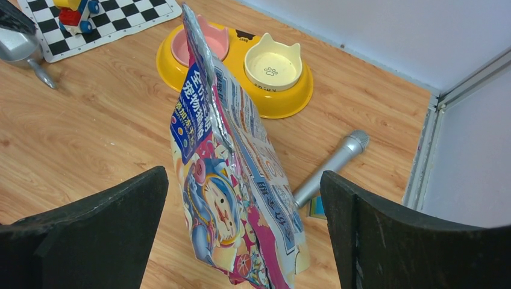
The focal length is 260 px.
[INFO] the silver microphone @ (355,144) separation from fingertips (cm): 43.2
